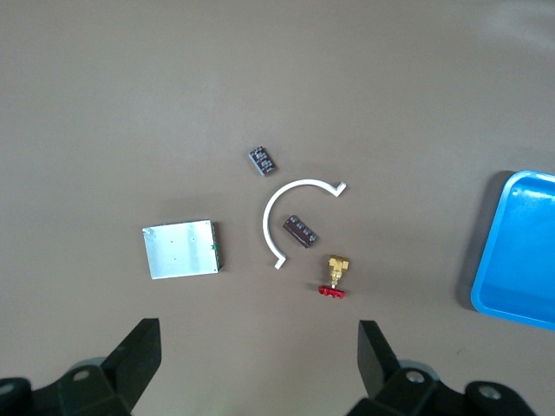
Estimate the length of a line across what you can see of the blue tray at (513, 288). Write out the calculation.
Real size ~ 25.8 cm
Edges: (512, 175), (512, 320)
Apparent size = 320 - 175 = 145 px
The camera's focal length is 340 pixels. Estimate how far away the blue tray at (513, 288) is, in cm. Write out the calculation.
Depth = focal length * real size / apparent size = 340 * 25.8 / 145 = 60.5 cm
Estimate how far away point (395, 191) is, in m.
0.62
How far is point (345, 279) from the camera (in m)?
0.64
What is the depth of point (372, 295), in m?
0.64
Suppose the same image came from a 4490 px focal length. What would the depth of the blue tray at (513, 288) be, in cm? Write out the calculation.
Depth = focal length * real size / apparent size = 4490 * 25.8 / 145 = 798.9 cm
